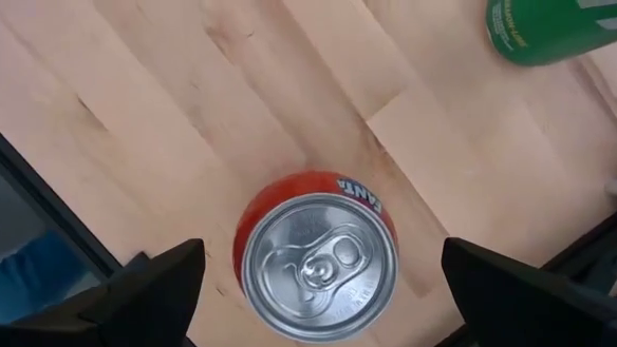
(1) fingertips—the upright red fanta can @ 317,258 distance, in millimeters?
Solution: 8 millimeters
